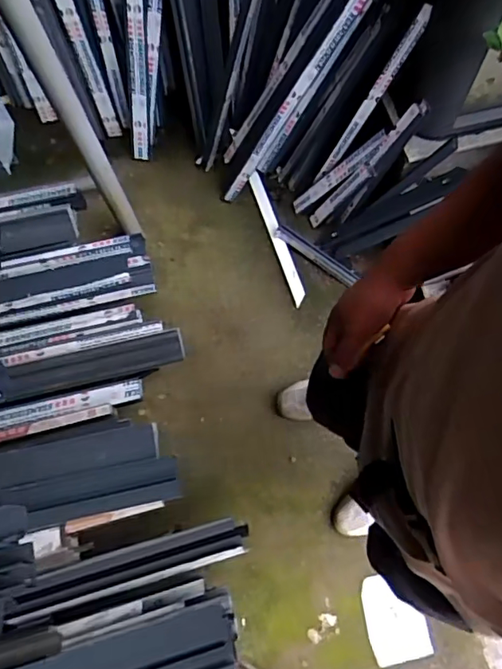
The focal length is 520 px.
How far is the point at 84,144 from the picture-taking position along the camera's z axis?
1.374 metres

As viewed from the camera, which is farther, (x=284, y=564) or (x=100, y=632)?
(x=284, y=564)

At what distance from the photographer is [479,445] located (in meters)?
0.353

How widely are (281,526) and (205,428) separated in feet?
1.063

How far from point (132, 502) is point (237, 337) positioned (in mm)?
565

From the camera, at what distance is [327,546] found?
1.417 meters

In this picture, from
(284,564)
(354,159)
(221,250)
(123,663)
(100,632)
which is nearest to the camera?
(123,663)

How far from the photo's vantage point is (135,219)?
1.617 metres

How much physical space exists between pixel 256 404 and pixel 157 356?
1.000ft

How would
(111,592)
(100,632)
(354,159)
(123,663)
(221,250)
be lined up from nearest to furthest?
(123,663), (100,632), (111,592), (354,159), (221,250)

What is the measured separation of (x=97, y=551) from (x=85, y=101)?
1.463 meters

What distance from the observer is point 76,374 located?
4.621ft

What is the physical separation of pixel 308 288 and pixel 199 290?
0.359 metres

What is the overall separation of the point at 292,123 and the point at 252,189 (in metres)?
0.267

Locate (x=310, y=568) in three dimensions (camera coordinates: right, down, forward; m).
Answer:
(0.159, 0.601, 1.399)

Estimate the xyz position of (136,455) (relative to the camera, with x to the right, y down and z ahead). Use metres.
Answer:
(-0.258, 0.273, 1.259)

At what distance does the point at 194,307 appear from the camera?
162.2cm

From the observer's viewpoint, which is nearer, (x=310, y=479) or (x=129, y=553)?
(x=129, y=553)

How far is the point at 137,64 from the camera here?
5.676 feet

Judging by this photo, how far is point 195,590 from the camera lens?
1.210 meters

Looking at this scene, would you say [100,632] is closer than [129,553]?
Yes

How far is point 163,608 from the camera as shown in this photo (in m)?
1.170

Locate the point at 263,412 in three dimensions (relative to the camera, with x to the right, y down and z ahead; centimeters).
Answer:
(3.9, 21.2, 148.4)
